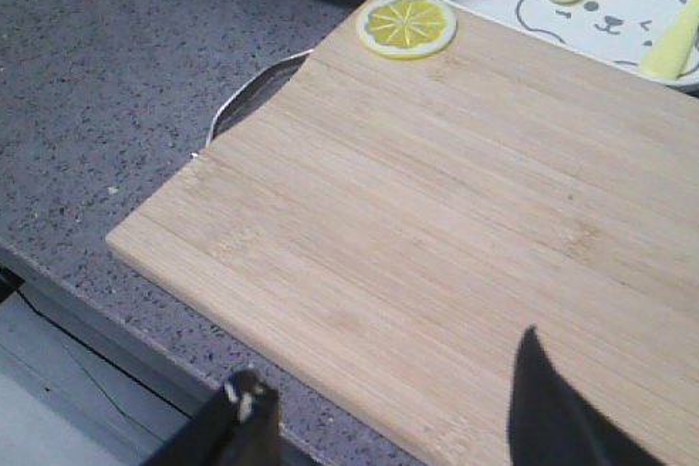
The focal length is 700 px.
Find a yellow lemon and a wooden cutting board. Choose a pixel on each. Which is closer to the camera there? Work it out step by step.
Yellow lemon: pixel (402, 24), depth ≈ 41.0 cm
Wooden cutting board: pixel (402, 213), depth ≈ 33.3 cm
Compare the depths: 33.3 < 41.0
Closer: wooden cutting board
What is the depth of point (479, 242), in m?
0.322
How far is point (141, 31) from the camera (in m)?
0.445
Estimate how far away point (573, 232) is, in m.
0.324
